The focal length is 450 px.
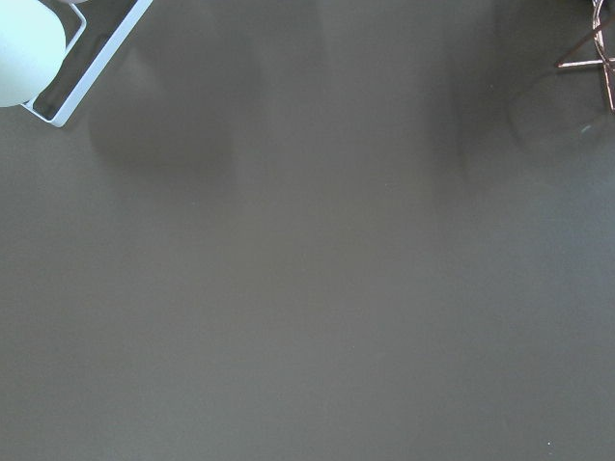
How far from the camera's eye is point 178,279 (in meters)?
0.36

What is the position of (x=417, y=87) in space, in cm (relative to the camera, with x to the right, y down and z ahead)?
(8.9, -11.6, 36.5)

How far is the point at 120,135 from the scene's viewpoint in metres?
0.37

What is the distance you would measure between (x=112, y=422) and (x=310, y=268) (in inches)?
7.83

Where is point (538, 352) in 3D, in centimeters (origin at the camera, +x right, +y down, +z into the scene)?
(18.1, 9.6, 35.0)

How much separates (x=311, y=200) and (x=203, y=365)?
0.16m

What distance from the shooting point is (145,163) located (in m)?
0.37

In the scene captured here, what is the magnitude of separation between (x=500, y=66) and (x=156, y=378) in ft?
1.23

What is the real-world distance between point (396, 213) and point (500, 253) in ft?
0.29

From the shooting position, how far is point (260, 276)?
35.9 cm

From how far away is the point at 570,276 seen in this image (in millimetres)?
353

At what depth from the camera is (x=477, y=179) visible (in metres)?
0.36

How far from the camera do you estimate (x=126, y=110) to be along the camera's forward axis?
36.9 cm

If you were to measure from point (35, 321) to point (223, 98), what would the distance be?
236 mm

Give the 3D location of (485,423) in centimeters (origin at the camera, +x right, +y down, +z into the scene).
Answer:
(13.8, 15.1, 34.8)

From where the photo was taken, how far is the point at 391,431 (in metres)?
0.35

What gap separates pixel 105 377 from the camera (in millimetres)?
357

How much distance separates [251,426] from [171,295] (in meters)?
0.12
